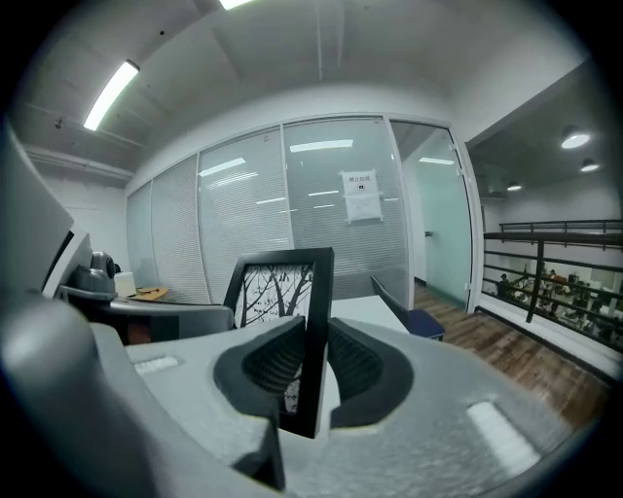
Operator: So how far away from us is the surface at column 437, row 156 in this picture? Roughly is fine.
Robot: Roughly 1.3 m
Operator: i need the depth for the surface at column 201, row 233
Roughly is fine.
Robot: Roughly 1.5 m
Operator: What's the range from the camera to the surface at column 202, row 217? Roughly is fine.
Robot: Roughly 1.5 m
Operator: At what distance from the camera does the surface at column 400, row 221 appear? Roughly is fine.
Robot: Roughly 1.3 m
Operator: From the camera, how far is the surface at column 343, row 170? Roughly is fine.
Robot: Roughly 1.3 m
